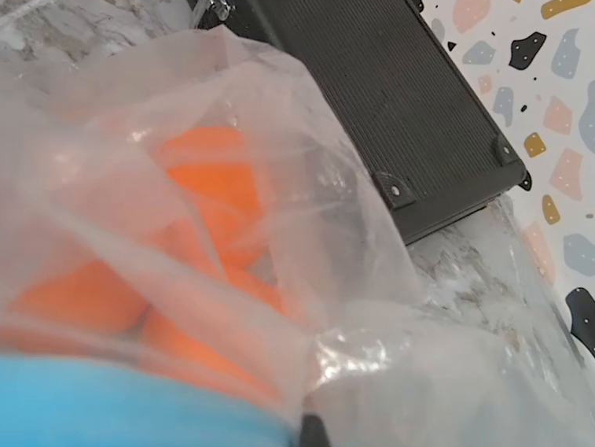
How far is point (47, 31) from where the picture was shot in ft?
1.051

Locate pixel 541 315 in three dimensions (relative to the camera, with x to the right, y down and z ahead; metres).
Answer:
(0.205, 0.069, 0.465)

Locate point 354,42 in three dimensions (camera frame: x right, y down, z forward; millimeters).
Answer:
(43, -131, 393)

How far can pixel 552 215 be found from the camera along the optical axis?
0.522 metres

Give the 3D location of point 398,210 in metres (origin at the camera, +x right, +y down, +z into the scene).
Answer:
(0.061, -0.010, 0.327)

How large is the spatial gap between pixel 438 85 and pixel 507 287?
6.60 inches

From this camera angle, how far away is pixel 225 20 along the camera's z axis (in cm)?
36.4

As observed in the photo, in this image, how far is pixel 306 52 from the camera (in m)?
0.354

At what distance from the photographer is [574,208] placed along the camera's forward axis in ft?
1.660

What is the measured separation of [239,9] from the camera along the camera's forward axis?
356mm

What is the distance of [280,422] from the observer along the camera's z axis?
0.108 m

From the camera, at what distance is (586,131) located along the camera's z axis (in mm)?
492

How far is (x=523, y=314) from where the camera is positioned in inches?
17.86
